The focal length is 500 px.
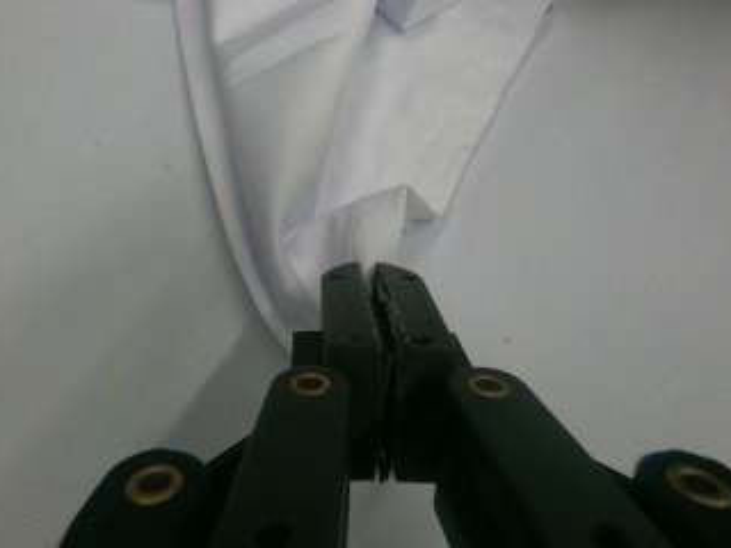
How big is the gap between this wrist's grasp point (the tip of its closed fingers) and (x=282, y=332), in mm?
23

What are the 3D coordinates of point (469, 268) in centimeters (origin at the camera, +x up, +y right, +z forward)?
(0.2, 2.8, 14.1)

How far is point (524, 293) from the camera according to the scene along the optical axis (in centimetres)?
14.0

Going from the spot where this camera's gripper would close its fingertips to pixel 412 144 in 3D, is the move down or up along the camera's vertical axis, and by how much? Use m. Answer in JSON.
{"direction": "up", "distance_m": 0.046}

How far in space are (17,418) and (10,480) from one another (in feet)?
0.044

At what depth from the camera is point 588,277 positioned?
5.71 inches

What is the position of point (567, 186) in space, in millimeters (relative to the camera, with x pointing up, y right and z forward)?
(27, 61, 156)

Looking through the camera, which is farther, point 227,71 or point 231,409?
point 227,71

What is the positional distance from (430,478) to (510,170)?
0.345 ft

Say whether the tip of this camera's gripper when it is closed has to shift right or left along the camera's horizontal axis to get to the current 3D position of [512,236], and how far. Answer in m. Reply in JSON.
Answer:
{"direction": "right", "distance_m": 0.042}

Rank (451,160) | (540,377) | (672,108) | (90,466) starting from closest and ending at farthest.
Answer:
1. (90,466)
2. (540,377)
3. (451,160)
4. (672,108)

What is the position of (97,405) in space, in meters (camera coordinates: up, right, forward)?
(-0.031, -0.064, 0.113)

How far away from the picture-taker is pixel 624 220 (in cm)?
15.4

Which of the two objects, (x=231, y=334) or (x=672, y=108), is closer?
(x=231, y=334)

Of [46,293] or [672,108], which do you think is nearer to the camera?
[46,293]

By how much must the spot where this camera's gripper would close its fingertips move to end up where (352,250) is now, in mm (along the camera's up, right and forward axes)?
(14, -3, 10)

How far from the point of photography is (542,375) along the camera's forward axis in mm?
132

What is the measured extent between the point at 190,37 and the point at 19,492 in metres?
0.139

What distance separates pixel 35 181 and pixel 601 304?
0.162 m

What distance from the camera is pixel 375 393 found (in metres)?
0.078

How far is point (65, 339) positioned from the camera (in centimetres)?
11.7

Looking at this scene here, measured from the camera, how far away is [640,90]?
0.576ft

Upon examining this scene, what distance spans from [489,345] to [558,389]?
0.020 meters

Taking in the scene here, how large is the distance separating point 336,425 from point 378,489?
0.061m

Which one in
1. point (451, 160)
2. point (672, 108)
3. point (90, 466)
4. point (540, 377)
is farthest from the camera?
point (672, 108)

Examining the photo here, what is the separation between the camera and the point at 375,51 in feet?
0.532

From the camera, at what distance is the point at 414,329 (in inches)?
3.28
